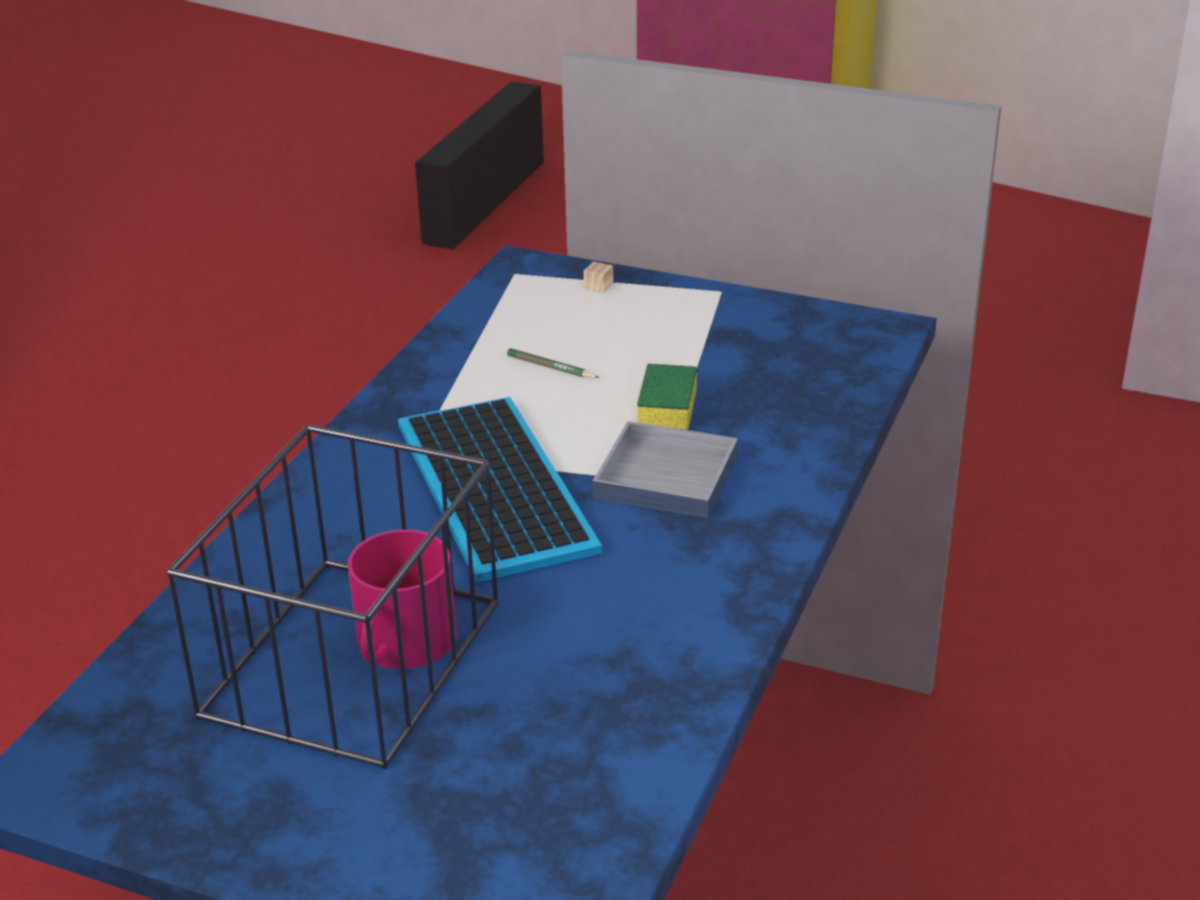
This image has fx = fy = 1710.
[request] distance between the tray at 665,469 and the point at 381,626? Reply in plain English.
[reply] The straight-line distance between the tray at 665,469 and the point at 381,626 is 0.41 m.
[request] In this picture, how far from the camera is the tray at 665,469? Reply in plain English.
[reply] The tray at 665,469 is at a depth of 1.81 m.
[request] Let me check the distance from the point at 449,565 to the sponge at 667,395. Reply in plain English.
[reply] The estimated distance from the sponge at 667,395 to the point at 449,565 is 0.43 m.
[request] How far off is the point at 654,410 from whoever took this picture? Reply in plain English.
[reply] The image puts the point at 654,410 at a depth of 1.87 m.
[request] What depth does the camera see the cube at 598,277 at? Reply in plain English.
[reply] The camera's distance to the cube at 598,277 comes out to 2.14 m.
[request] Report the depth value at the sponge at 667,395. Reply in plain English.
[reply] The camera is separated from the sponge at 667,395 by 1.88 m.
[request] Say which is nearer to the lens: the point at 967,695 or the point at 229,796. Reply in plain English.
[reply] Of the point at 967,695 and the point at 229,796, the camera is closer to the point at 229,796.
[request] Looking at this photo, what's the depth of the point at 306,615? Reply in plain English.
[reply] The point at 306,615 lies at roughly 1.62 m from the camera.
